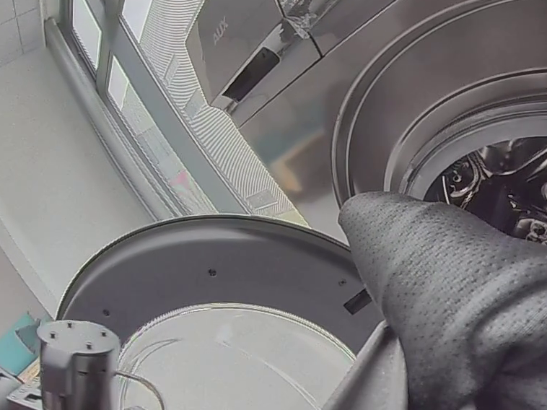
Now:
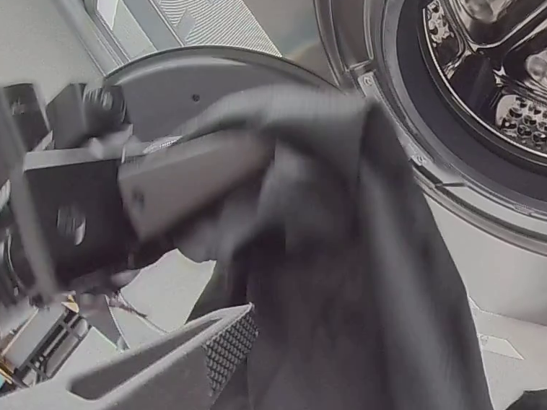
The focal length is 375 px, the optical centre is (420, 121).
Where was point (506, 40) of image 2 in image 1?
[522, 169]
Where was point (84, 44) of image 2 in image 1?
[94, 125]
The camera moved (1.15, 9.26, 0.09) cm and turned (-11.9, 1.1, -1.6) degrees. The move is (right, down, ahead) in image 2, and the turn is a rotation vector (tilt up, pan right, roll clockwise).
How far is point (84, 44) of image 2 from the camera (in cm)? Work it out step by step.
In image 1: (94, 125)
Lens distortion: too large to triangulate
Depth: about 275.8 cm
